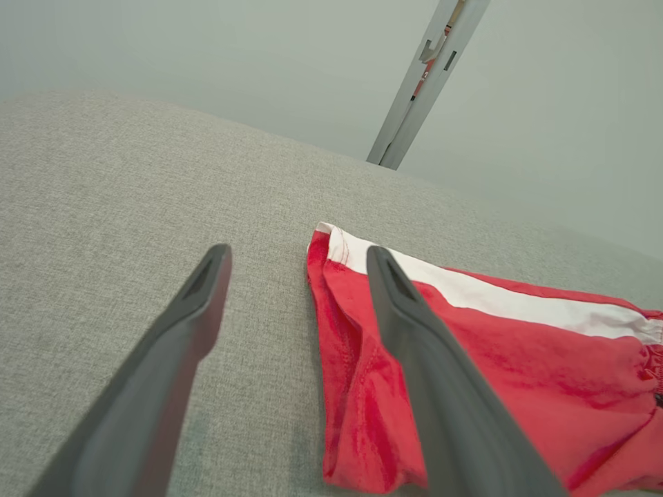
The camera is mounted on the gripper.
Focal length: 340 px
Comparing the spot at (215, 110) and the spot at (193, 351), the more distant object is the spot at (215, 110).
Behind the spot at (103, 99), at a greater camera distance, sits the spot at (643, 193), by 21 in.
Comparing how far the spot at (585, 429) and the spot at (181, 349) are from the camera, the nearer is the spot at (181, 349).
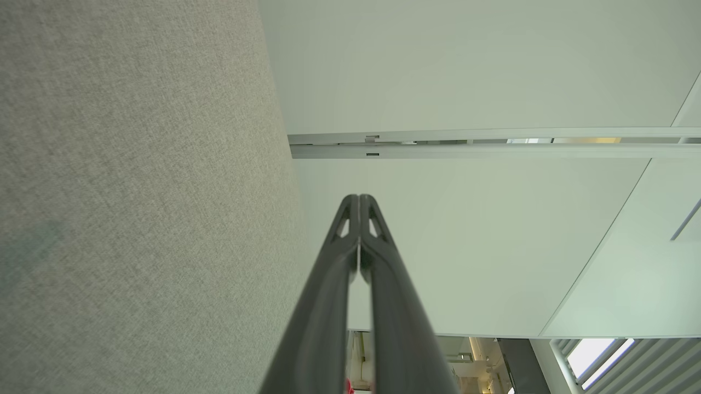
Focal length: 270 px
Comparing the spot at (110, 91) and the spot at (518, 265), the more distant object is the spot at (518, 265).
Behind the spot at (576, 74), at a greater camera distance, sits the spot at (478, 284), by 17 in.
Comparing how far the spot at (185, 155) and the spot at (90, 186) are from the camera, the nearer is the spot at (90, 186).
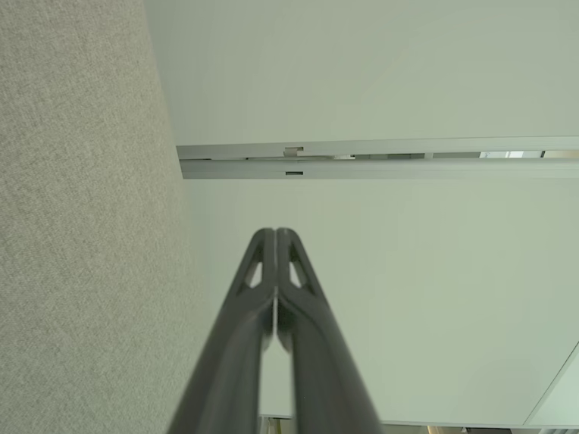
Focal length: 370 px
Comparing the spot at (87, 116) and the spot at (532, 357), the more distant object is the spot at (532, 357).
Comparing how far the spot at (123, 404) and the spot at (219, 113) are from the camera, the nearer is the spot at (123, 404).
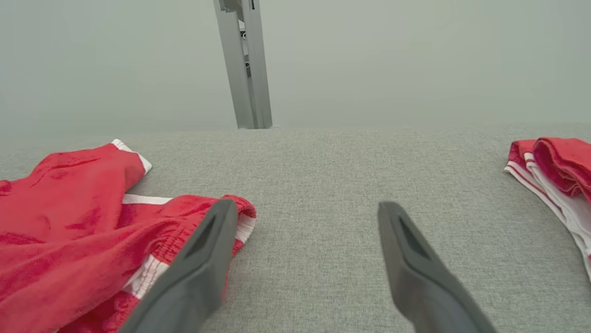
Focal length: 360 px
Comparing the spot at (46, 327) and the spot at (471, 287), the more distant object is the spot at (471, 287).
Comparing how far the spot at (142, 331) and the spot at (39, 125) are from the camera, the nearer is the spot at (142, 331).
